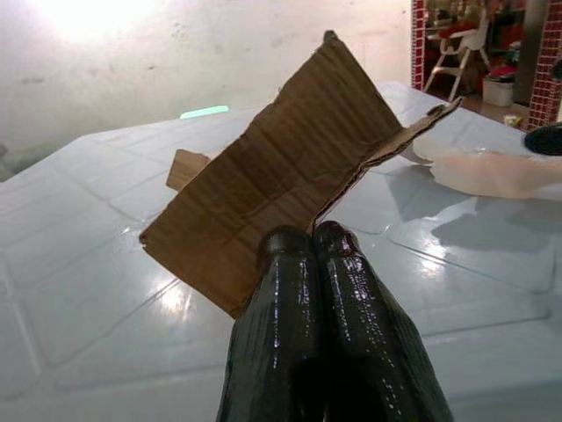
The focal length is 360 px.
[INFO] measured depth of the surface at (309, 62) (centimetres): 14.2
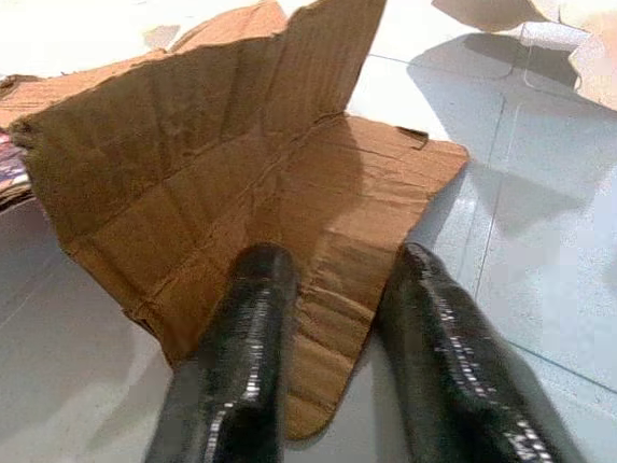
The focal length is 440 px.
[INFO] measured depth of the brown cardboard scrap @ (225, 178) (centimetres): 11.1
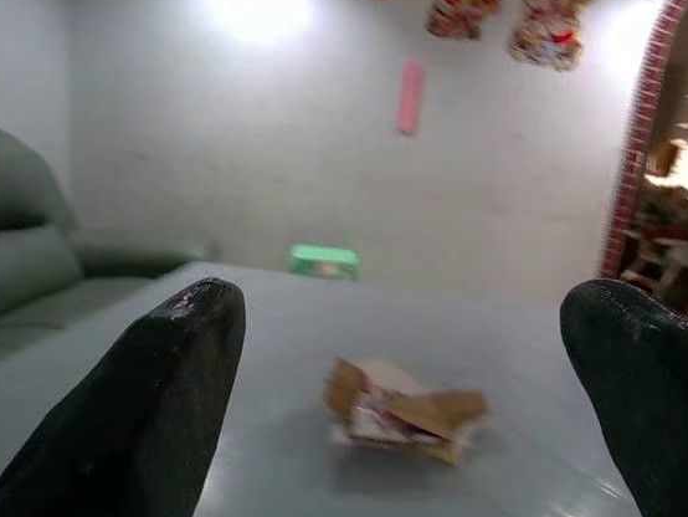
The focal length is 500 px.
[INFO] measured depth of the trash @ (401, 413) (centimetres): 44.4
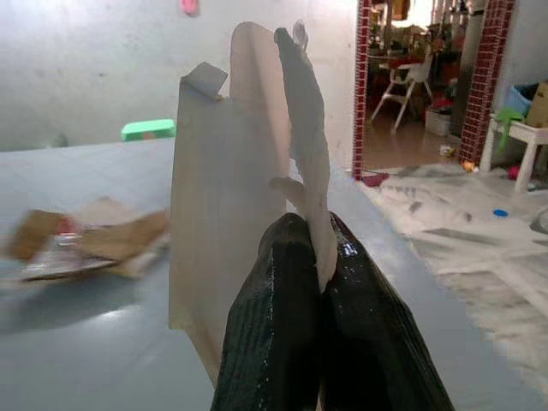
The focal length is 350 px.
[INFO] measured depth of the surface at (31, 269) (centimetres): 31.3
